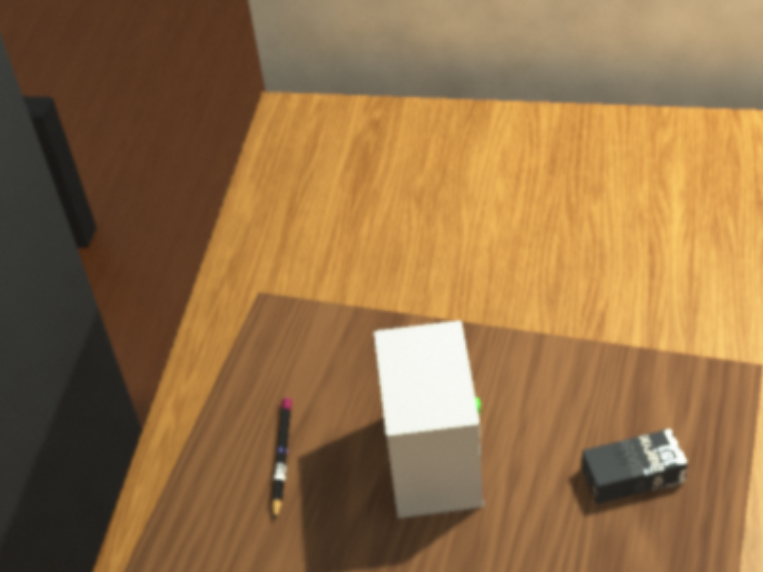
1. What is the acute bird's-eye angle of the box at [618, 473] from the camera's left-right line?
13°
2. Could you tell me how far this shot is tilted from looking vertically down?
46°
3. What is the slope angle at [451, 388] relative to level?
0°
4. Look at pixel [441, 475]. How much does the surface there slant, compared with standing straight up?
0°
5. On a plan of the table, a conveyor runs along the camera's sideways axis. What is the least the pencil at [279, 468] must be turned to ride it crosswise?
6°
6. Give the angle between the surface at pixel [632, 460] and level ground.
0°
